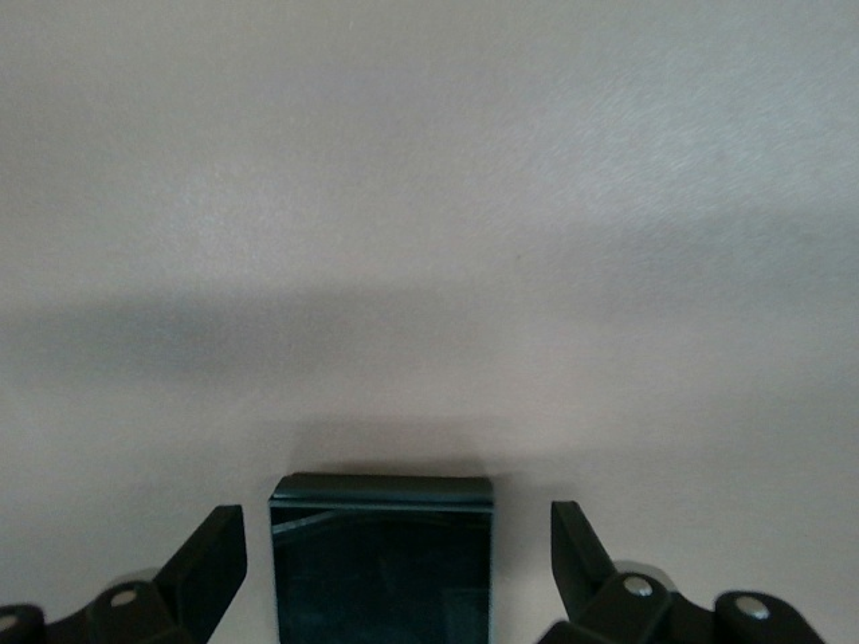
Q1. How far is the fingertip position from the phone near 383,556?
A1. About 1.4 cm

